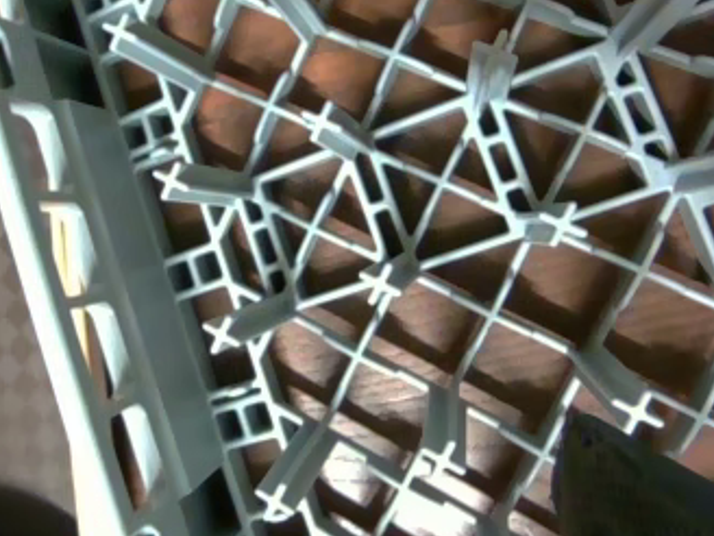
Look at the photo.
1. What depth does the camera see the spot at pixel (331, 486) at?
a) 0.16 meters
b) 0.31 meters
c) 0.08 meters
b
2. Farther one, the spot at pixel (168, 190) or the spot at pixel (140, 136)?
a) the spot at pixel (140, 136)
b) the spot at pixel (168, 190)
a
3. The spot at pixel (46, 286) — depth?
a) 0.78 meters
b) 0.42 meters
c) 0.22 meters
c
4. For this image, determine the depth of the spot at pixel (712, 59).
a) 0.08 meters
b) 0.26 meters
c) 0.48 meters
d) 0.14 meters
b
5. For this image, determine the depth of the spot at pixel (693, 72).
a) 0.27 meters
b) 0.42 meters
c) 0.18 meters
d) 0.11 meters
a
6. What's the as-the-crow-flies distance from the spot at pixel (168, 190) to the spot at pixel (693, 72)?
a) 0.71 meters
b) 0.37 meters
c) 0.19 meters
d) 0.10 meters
c
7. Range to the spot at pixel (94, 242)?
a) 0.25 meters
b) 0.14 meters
a
